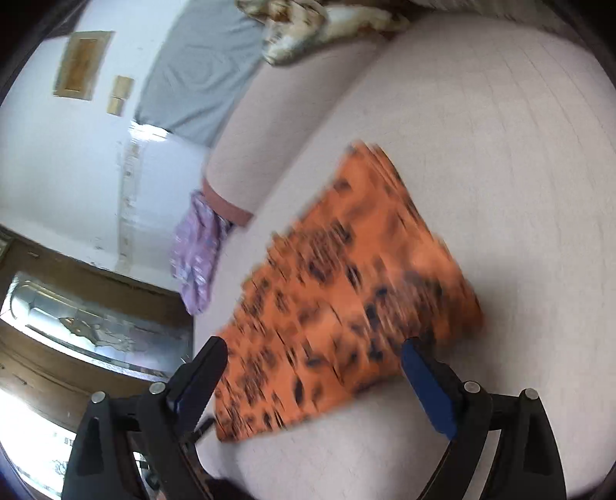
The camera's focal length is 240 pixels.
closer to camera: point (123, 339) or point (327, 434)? point (327, 434)
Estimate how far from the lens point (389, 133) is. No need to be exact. 26 centimeters
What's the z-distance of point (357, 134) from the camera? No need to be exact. 33 centimeters
